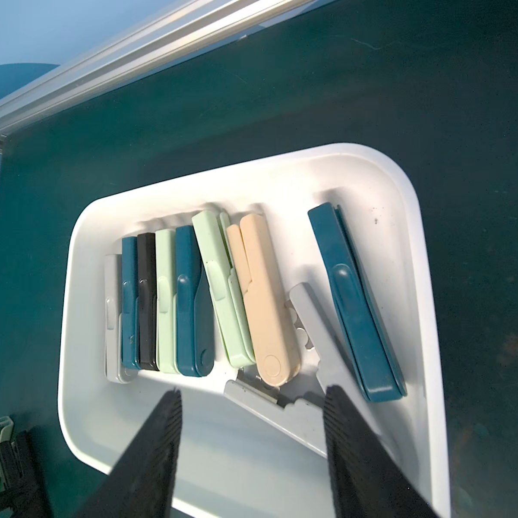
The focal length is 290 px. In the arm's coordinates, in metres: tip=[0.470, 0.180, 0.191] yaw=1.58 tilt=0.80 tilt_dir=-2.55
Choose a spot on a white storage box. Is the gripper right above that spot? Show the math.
White storage box: at (247, 472)
Where the gripper would land: (343, 355)
Offset right in the image ~ -0.082 m
Offset up in the image ~ -0.093 m
Image right, in the arm's axes = (cos(yaw), sin(yaw)) = (cos(1.58), sin(1.58)) = (-0.009, 1.000)
Image up, in the arm's axes = (-sin(yaw), cos(yaw)) = (-1.000, -0.009)
Move = offset right * image right + offset up * image up = -0.082 * (-0.009, 1.000) + (-0.093) * (-1.000, -0.009) = (0.094, -0.081) m
Target = tip + move = (0.470, 0.180) + (0.094, -0.081) = (0.564, 0.099) m
Length of the move = sqrt(0.094**2 + (-0.081)**2) = 0.124 m
Lined up (within 0.02 m)? 0.124 >= 0.02, so no
